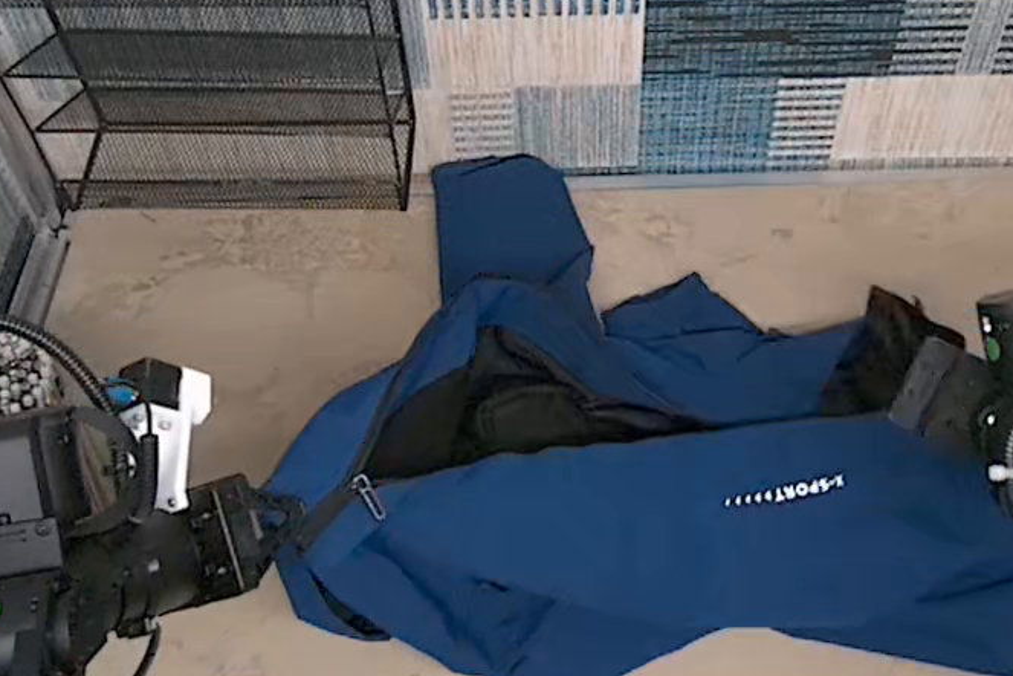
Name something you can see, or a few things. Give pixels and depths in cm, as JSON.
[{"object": "black wire mesh shelf", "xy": [171, 35], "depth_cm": 111.9}]
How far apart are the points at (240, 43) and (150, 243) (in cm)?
23.0
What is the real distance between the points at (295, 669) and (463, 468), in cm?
24.0
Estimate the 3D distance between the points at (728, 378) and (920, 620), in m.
0.244
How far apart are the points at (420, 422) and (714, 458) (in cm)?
23.5
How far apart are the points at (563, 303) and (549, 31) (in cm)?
26.6
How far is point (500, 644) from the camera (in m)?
0.869
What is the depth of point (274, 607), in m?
0.818
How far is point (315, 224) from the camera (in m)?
1.197
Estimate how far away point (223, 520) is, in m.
0.648
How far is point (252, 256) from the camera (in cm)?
117.4
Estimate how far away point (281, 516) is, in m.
0.743
